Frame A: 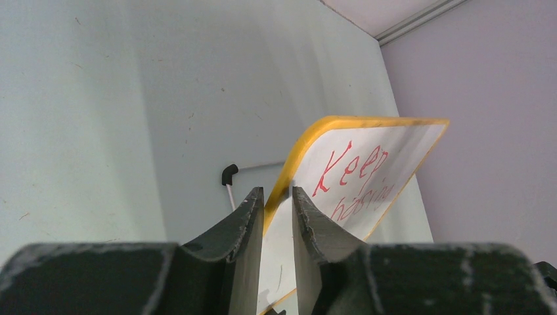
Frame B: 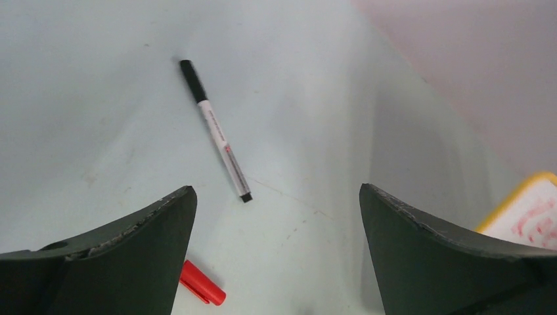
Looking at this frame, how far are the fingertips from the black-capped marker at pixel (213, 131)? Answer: 13.1cm
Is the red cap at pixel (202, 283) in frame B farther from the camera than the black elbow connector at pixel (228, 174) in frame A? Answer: nope
